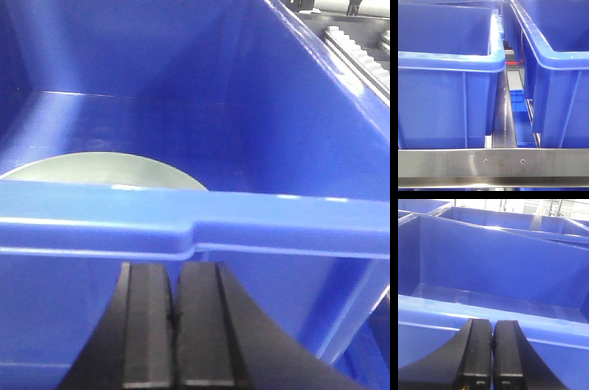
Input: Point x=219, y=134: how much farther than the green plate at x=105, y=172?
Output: 116 millimetres
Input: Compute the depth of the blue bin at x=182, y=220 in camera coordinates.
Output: 134 millimetres
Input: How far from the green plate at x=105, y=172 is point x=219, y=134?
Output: 176 millimetres
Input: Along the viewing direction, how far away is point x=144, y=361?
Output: 73 millimetres
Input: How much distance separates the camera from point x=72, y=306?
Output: 184 millimetres
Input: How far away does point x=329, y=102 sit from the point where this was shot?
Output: 267 millimetres
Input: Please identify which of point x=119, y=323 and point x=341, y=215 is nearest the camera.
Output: Point x=119, y=323
